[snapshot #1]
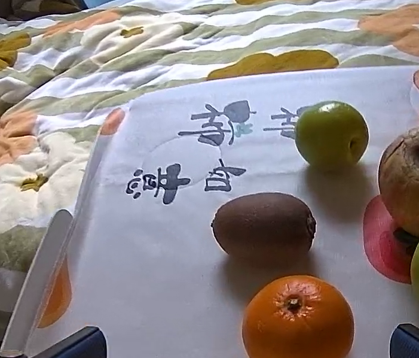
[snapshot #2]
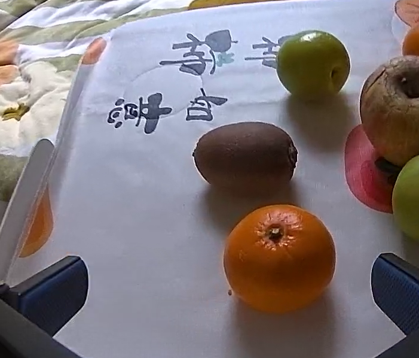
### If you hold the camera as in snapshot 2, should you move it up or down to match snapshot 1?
Up

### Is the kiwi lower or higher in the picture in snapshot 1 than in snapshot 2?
Lower

